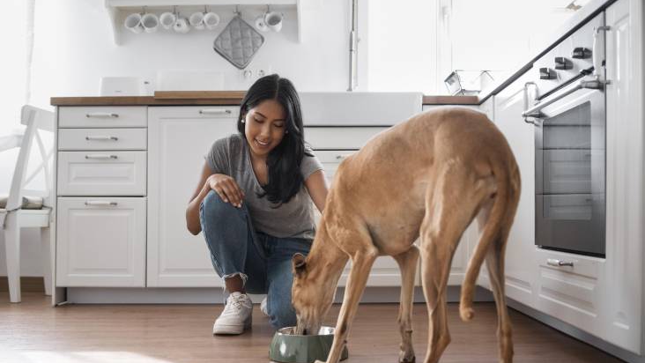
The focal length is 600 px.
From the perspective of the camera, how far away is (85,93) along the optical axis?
3.91 meters

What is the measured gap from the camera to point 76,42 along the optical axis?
3.94 meters

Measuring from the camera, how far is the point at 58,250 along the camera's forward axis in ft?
9.80

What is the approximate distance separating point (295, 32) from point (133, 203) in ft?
5.25

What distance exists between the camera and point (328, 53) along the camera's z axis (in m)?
3.88

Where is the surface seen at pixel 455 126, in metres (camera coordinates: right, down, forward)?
(0.26, -0.11, 1.19)

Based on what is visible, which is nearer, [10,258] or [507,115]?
[507,115]

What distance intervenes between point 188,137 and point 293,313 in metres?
1.27

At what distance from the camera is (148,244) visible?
9.80ft

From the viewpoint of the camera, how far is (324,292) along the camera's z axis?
5.18 feet

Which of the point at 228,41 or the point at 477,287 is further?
the point at 228,41

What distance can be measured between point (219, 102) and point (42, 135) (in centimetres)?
163

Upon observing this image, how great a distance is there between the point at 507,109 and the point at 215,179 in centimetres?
125

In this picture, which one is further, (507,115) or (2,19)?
(2,19)

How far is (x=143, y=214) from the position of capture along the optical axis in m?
2.99

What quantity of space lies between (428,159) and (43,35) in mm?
3565

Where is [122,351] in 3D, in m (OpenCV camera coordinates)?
(-0.62, 0.53, 1.88)

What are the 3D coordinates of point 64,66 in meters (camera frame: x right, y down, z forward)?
(-1.69, -0.75, 3.94)

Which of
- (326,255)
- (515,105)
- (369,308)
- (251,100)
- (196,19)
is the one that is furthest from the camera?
(196,19)

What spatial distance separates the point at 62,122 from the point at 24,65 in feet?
4.43

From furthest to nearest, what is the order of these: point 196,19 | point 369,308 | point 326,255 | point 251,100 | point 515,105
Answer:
1. point 196,19
2. point 369,308
3. point 515,105
4. point 251,100
5. point 326,255

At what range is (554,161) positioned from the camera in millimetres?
1953

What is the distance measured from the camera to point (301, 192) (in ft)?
7.22
